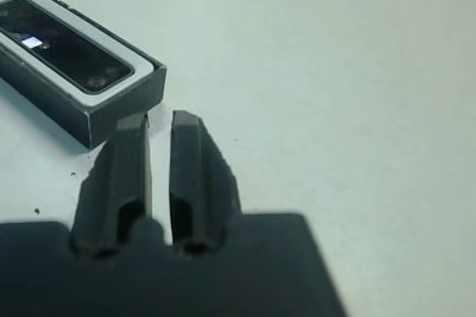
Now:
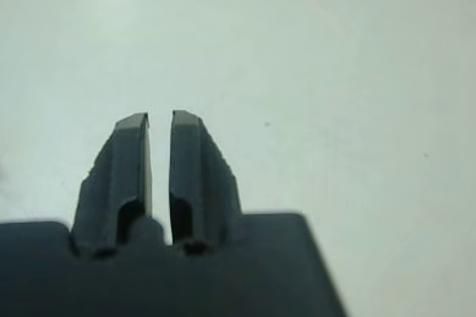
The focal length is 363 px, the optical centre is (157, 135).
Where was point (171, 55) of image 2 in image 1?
[345, 19]
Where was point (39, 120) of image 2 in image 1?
[202, 66]
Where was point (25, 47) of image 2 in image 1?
out of view
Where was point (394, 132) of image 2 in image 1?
out of view
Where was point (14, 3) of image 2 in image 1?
out of view
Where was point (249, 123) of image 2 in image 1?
[454, 113]
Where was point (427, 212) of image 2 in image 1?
out of view
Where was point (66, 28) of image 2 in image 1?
out of view
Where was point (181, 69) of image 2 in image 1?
[359, 36]
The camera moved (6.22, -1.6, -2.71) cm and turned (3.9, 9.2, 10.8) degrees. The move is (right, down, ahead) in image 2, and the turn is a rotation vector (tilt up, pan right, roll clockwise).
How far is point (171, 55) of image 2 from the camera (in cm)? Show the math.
In image 1: (345, 19)
Lens distortion: small
Corrected for the turn = (345, 19) rotated by (-3.9, -9.2, -10.8) degrees = (253, 27)
Disparity in x = 253 - 171 = 82 px
Pixels from centre = 253 - 157 = 96 px
Depth = (focal length * move right - pixels from centre * move ahead) / disparity = (363 * 6.22 - 96 * (-2.71)) / 82 = (2257.86 - (-260.16)) / 82 = 2518.02 / 82 = 30.7 cm
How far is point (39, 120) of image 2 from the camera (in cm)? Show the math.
In image 1: (202, 66)
Lens distortion: small
Corrected for the turn = (202, 66) rotated by (-3.9, -9.2, -10.8) degrees = (132, 90)
Disparity in x = 132 - 39 = 93 px
Pixels from centre = 132 - 157 = -25 px
Depth = (focal length * move right - pixels from centre * move ahead) / disparity = (363 * 6.22 - (-25) * (-2.71)) / 93 = (2257.86 - 67.75) / 93 = 2190.11 / 93 = 23.5 cm
